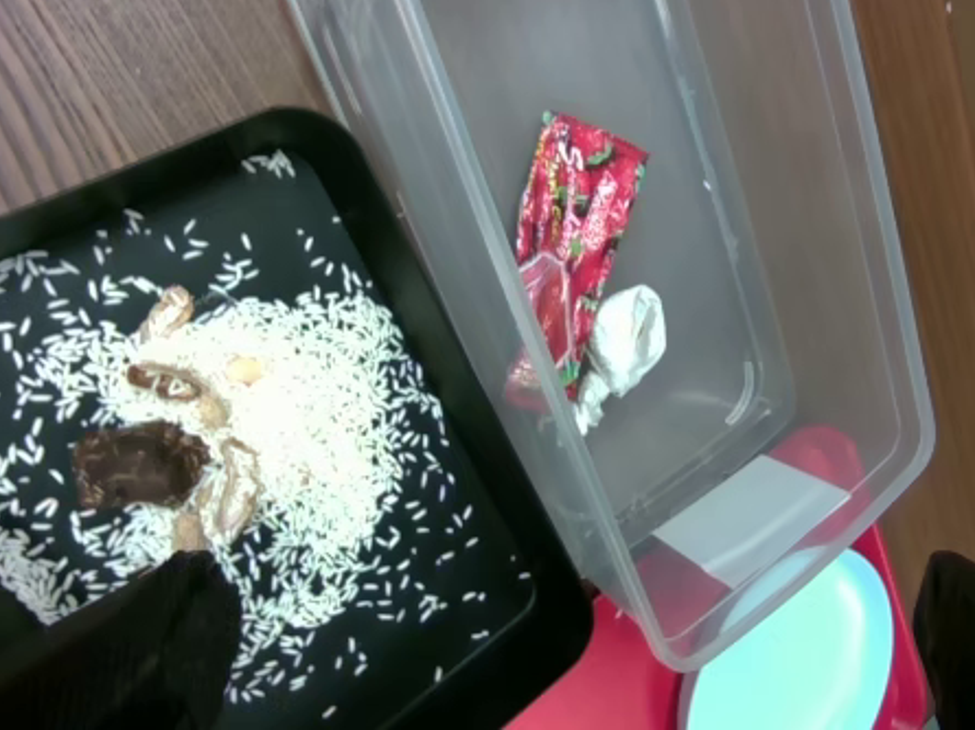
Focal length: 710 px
TCP to the red wrapper at (588, 163) along tool axis ... 10.4 inches.
